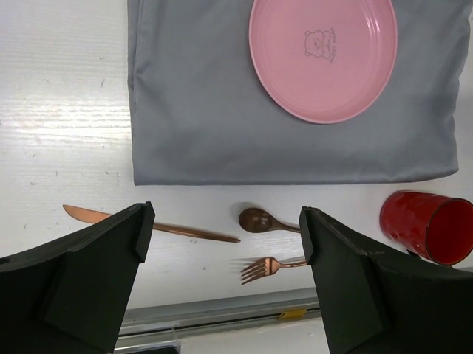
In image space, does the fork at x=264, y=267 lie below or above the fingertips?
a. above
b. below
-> b. below
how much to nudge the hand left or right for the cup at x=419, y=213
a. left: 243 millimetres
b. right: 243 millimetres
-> b. right: 243 millimetres
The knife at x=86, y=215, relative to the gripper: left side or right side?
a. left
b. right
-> a. left
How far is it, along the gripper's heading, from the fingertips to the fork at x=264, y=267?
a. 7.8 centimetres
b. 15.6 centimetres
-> a. 7.8 centimetres
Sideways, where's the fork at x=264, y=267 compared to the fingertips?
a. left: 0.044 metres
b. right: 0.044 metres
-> b. right: 0.044 metres
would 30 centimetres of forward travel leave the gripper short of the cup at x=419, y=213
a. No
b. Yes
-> a. No
